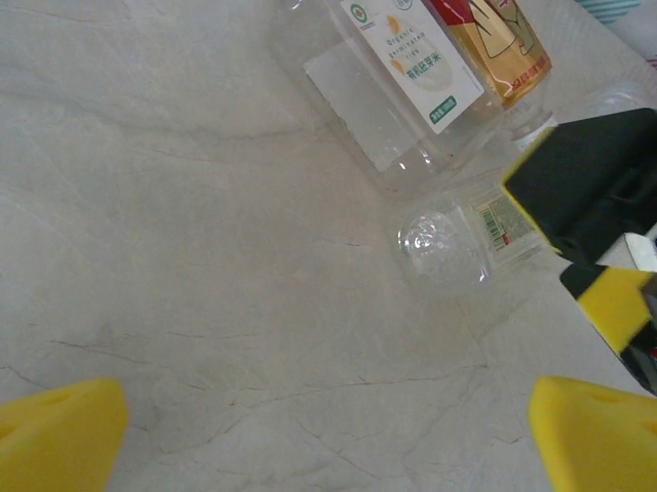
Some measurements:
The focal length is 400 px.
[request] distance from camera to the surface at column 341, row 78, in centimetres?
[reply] 23.2 centimetres.
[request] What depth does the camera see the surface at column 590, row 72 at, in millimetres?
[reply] 429 millimetres.
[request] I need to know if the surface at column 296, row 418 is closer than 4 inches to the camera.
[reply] No.
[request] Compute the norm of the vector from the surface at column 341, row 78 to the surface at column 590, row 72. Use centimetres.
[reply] 35.3 centimetres.
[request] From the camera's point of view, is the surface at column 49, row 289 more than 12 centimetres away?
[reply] Yes.
